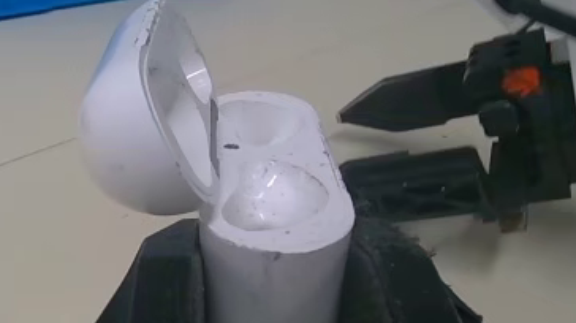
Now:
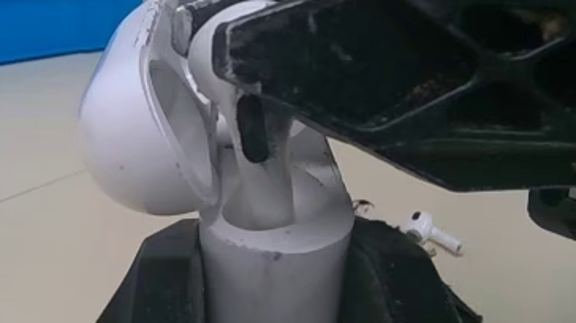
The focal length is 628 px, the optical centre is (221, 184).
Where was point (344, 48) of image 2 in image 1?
moved
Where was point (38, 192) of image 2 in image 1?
hidden
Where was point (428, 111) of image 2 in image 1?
moved
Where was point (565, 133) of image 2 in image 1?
on the gripper
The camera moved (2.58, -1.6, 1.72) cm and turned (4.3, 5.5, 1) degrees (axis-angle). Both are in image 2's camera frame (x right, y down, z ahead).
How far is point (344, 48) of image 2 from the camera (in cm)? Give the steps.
Match in image 1: it moved, so can't triangulate
Depth by eye ≈ 6.5 cm
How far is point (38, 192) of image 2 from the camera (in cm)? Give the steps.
Match in image 1: hidden, so can't triangulate
Depth by eye ≈ 34.7 cm
